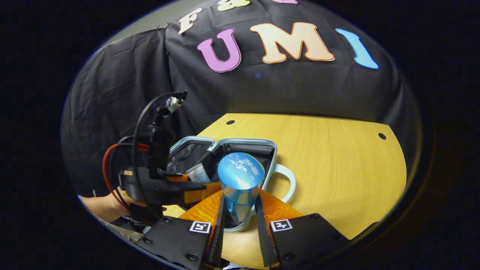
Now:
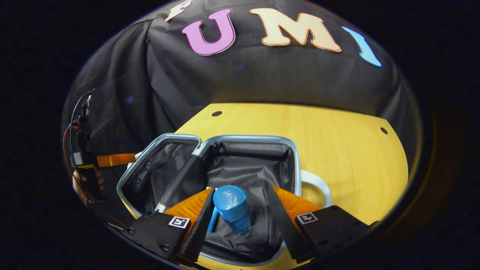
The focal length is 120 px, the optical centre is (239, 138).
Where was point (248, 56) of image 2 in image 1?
[253, 74]
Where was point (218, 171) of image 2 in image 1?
hidden
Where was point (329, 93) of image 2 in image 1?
[326, 102]
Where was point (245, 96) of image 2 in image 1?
[254, 107]
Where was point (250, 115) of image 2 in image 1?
[256, 124]
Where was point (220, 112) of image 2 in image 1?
[233, 121]
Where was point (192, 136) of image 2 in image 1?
[208, 138]
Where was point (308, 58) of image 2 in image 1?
[303, 71]
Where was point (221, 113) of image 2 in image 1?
[233, 122]
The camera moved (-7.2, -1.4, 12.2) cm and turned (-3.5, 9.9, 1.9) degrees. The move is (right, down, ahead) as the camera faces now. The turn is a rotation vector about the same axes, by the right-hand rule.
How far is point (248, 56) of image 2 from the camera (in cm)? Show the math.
Same point in image 1: (253, 74)
Lens distortion: too large to triangulate
Estimated depth ≈ 41.6 cm
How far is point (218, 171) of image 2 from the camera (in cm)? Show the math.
Same point in image 1: hidden, so can't triangulate
Estimated depth ≈ 29.4 cm
